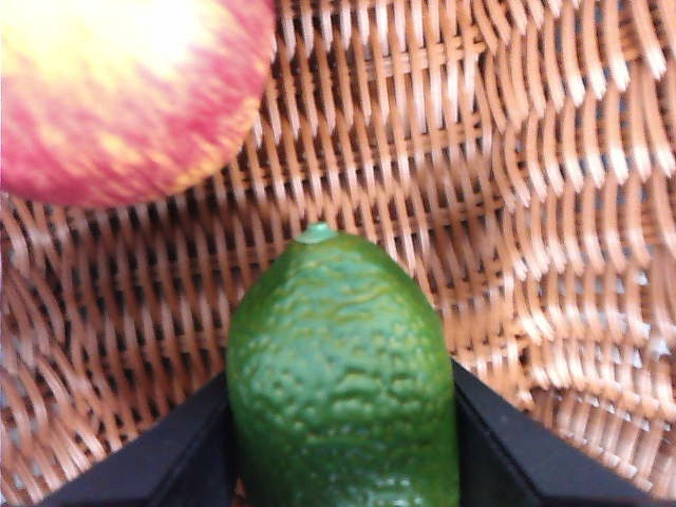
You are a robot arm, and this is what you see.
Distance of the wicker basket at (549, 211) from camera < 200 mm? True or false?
True

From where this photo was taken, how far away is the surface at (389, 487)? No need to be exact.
84 mm

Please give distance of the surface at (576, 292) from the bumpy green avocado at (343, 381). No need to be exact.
80 mm

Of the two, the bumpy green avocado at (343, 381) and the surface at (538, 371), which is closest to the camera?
The bumpy green avocado at (343, 381)

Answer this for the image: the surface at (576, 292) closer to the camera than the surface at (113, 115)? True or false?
False

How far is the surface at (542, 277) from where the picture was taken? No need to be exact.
141 mm

